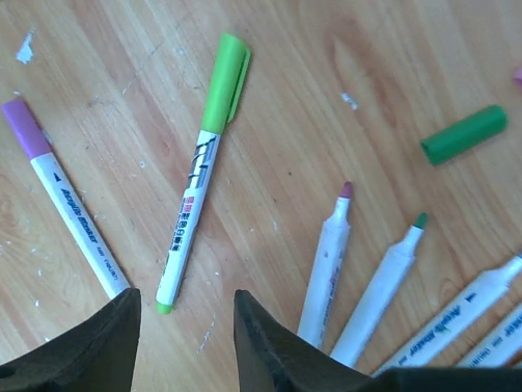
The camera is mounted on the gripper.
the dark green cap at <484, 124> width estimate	0.5 in
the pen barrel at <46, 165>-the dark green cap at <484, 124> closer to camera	The dark green cap
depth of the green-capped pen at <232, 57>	6.9 in
